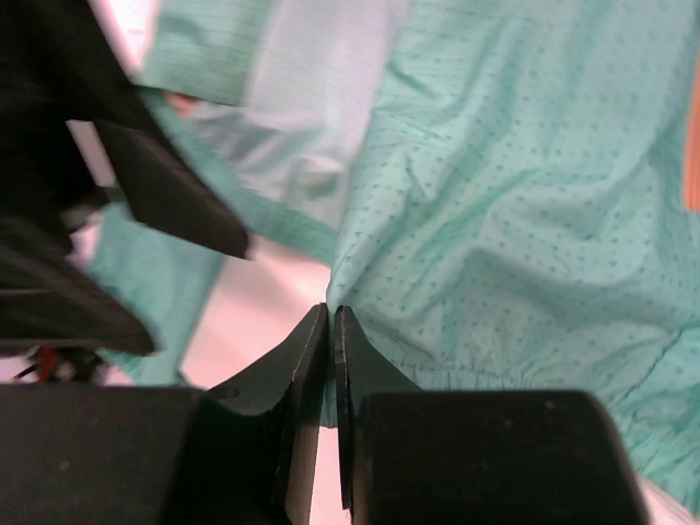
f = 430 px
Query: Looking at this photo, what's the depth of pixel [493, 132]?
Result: The depth is 18.9 cm.
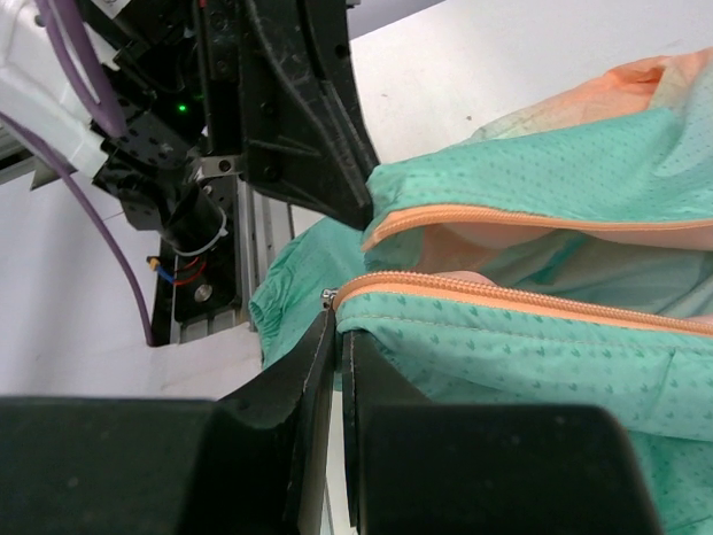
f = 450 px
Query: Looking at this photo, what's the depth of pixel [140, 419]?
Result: The depth is 3.3 cm.
